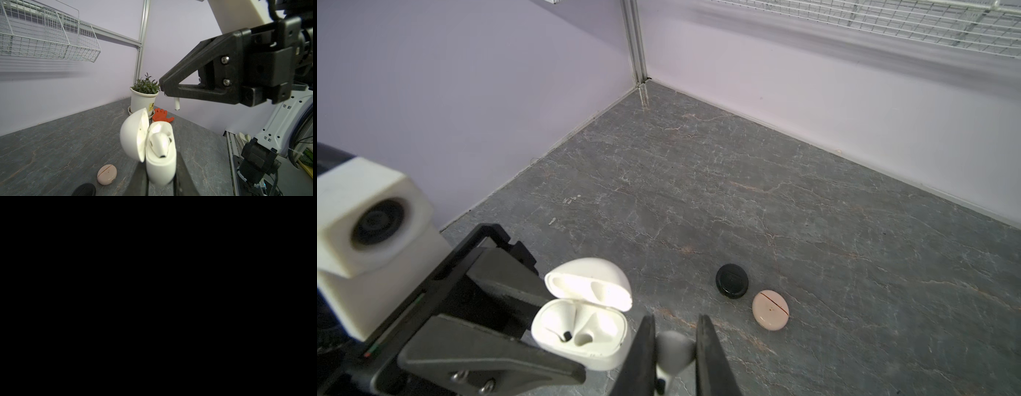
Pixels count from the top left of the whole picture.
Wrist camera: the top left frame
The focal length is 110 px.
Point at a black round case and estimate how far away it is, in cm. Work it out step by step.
Pixel: (83, 189)
Endpoints: (75, 189), (95, 189)
Span in pixels = 95 - 75 = 20 px
True span ~ 4.5 cm
Depth = focal length * true span / span in pixels = 110 * 4.5 / 20 = 24.8 cm
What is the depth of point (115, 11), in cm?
59.8
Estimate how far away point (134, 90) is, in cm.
58.1
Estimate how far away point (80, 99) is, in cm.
57.3
